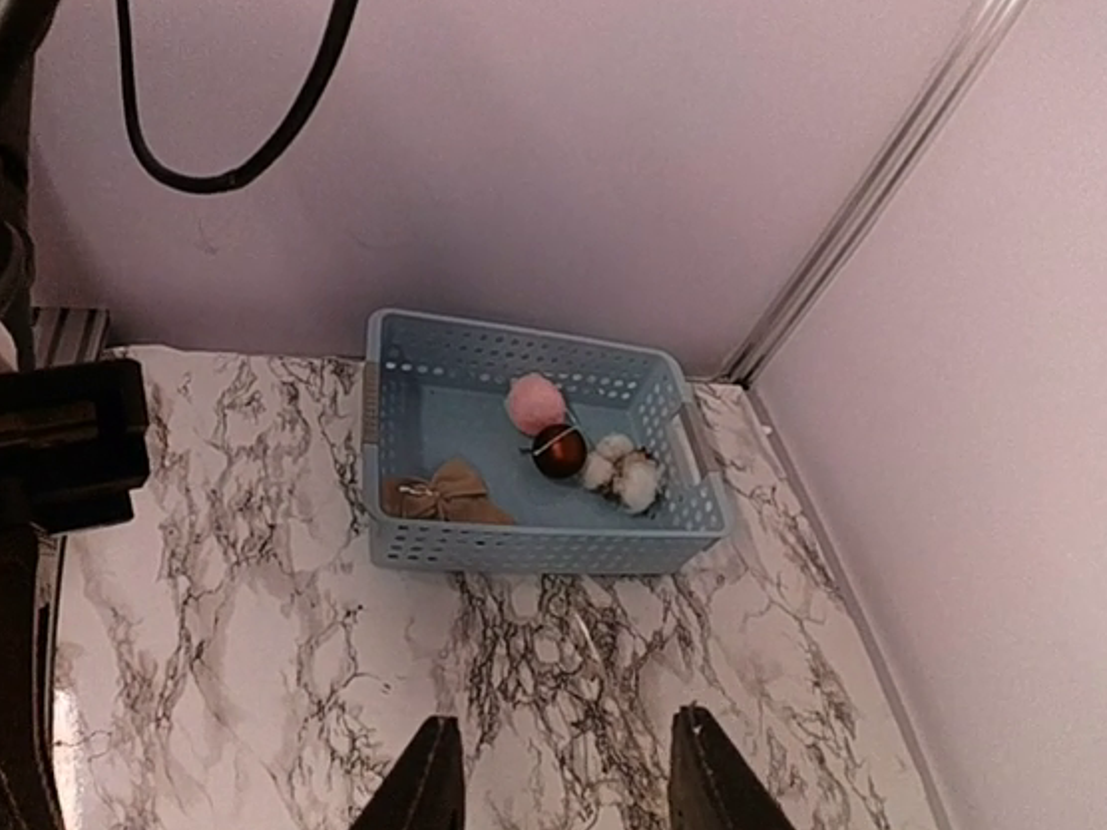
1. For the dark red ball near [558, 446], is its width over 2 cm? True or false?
True.
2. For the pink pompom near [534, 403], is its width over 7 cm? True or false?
False.
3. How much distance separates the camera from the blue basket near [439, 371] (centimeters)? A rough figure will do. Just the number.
63
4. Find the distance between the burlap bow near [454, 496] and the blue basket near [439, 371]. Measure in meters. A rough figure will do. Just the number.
0.13
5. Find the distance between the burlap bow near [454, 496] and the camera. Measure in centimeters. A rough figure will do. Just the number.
55
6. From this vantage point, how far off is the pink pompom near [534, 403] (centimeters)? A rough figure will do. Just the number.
62
